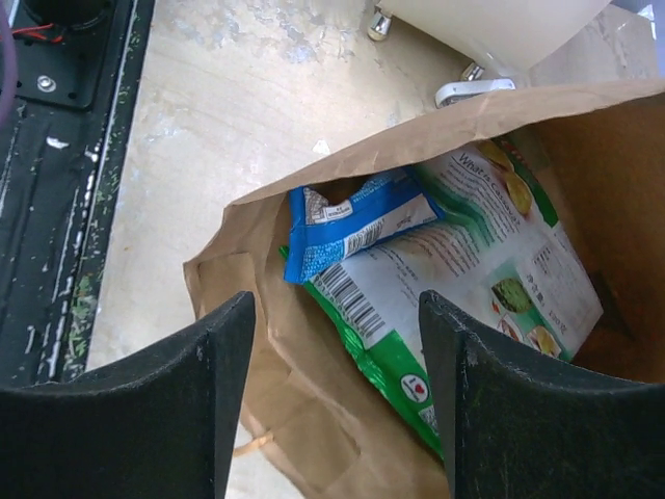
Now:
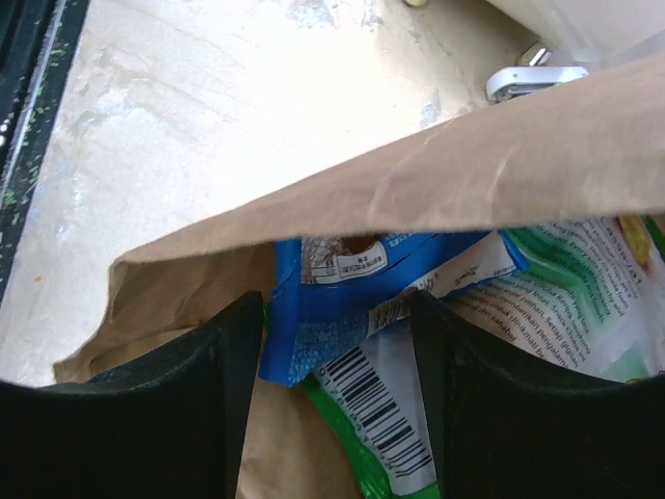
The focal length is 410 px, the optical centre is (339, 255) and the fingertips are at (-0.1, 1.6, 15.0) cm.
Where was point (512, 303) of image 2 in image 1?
[432, 235]
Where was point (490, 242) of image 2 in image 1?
[419, 201]
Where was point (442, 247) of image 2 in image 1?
[386, 203]
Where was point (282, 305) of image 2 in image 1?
[295, 238]
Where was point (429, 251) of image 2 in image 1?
[379, 205]
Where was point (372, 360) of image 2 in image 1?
[348, 271]
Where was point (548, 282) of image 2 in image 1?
[454, 223]
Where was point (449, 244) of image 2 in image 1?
[391, 201]
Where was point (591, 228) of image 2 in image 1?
[484, 190]
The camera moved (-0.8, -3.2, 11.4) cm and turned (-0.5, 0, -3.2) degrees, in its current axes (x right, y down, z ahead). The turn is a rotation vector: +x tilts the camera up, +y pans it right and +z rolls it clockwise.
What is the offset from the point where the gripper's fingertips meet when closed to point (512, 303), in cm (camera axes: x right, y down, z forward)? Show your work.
Match in image 1: (432, 235)
Lens distortion: small
With the camera's turn undone = (432, 235) rotated by (0.5, 0, 3.2) degrees = (433, 237)
Disparity in x = 433 - 512 = -79 px
Pixels from centre = 433 - 339 = 94 px
Depth = (focal length * move right - pixels from centre * move ahead) / disparity = (410 * (-0.8) - 94 * 11.4) / (-79) = (-328 - 1071.6) / (-79) = -1399.6 / (-79) = 17.7 cm
Right of the camera = (x - centre x) * depth / focal length = (512 - 339) * 17.7 / 410 = 7.5 cm
Down from the camera = (y - centre y) * depth / focal length = (303 - 255) * 17.7 / 410 = 2.1 cm
Offset = (right, down, depth) - fingertips = (7.5, 2.1, 17.7) - (-0.1, 1.6, 15.0) = (7.6, 0.5, 2.7) cm
If I closed now, would that point be between the fingertips? no
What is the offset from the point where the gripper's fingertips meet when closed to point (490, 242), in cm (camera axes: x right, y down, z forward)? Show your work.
Match in image 1: (419, 201)
Lens distortion: small
With the camera's turn undone = (419, 201) rotated by (0.5, 0, 3.2) degrees = (422, 202)
Disparity in x = 422 - 490 = -68 px
Pixels from centre = 422 - 339 = 83 px
Depth = (focal length * move right - pixels from centre * move ahead) / disparity = (410 * (-0.8) - 83 * 11.4) / (-68) = (-328 - 946.2) / (-68) = -1274.2 / (-68) = 18.7 cm
Right of the camera = (x - centre x) * depth / focal length = (490 - 339) * 18.7 / 410 = 6.9 cm
Down from the camera = (y - centre y) * depth / focal length = (242 - 255) * 18.7 / 410 = -0.6 cm
Offset = (right, down, depth) - fingertips = (6.9, -0.6, 18.7) - (-0.1, 1.6, 15.0) = (7.0, -2.2, 3.7) cm
If I closed now, would that point be between the fingertips? no
